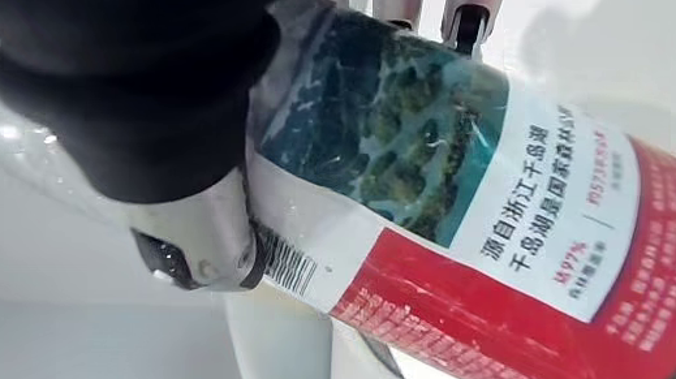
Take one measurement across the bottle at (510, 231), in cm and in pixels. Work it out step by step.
Real size: about 6.3 cm
Endpoints: (446, 372), (569, 106)
Size in pixels = sqrt((569 - 446)^2 + (372 - 106)^2) = 293 px
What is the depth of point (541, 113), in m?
0.082
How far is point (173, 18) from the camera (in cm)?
4.3
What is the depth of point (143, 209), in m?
0.062
